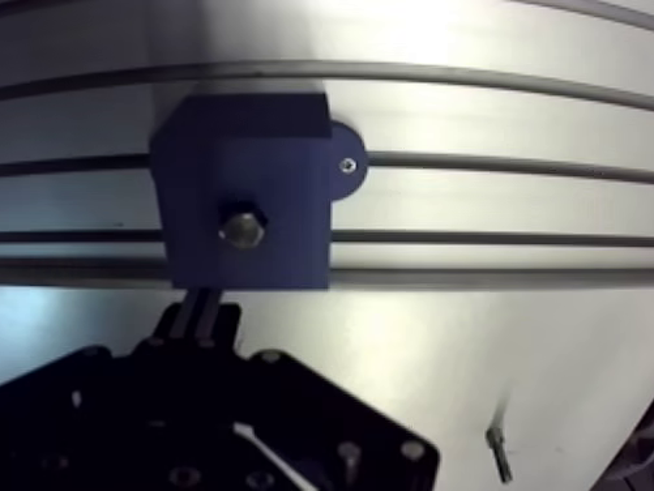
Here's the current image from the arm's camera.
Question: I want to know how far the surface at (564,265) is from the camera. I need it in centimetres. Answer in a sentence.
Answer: The distance from the camera to the surface at (564,265) is 31.7 centimetres.

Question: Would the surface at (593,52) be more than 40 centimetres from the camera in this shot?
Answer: No

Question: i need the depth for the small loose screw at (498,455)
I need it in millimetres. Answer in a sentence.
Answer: Relative to the camera, the small loose screw at (498,455) sits at a depth of 373 millimetres.

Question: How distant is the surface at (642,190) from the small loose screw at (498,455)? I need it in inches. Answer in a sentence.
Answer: In the real scene, the small loose screw at (498,455) and the surface at (642,190) are separated by 9.4 inches, point to point.

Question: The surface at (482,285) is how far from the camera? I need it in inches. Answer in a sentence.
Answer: The surface at (482,285) appears at a camera distance of 12.3 inches.

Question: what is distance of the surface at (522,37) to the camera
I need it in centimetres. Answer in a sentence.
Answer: From the viewpoint of this photo, the surface at (522,37) is 23.6 centimetres away.

